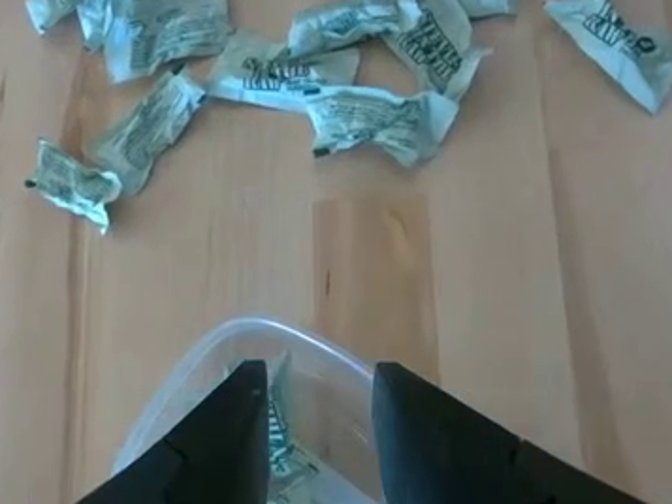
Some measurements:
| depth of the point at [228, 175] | 24.4 centimetres. |
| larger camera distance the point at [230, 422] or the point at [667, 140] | The point at [667, 140]. |
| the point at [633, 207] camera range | 22.4 centimetres. |
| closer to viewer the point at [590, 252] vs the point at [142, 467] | The point at [142, 467]. |
